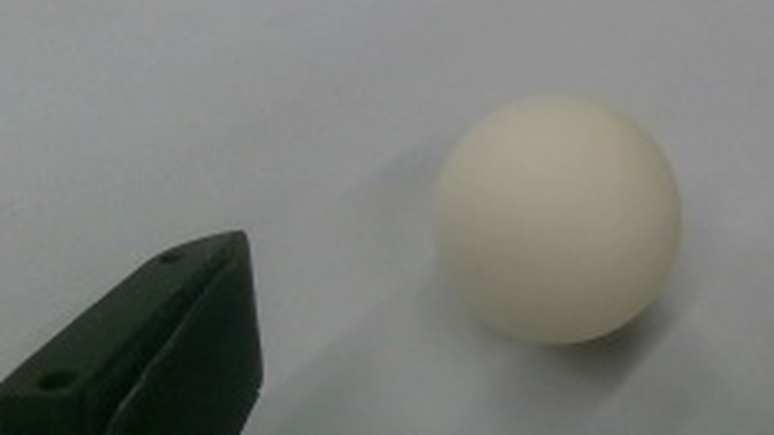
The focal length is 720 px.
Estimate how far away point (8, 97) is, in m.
0.146
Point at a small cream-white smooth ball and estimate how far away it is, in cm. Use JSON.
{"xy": [558, 209], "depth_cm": 10.1}
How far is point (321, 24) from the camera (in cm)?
16.7
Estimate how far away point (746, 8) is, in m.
0.187
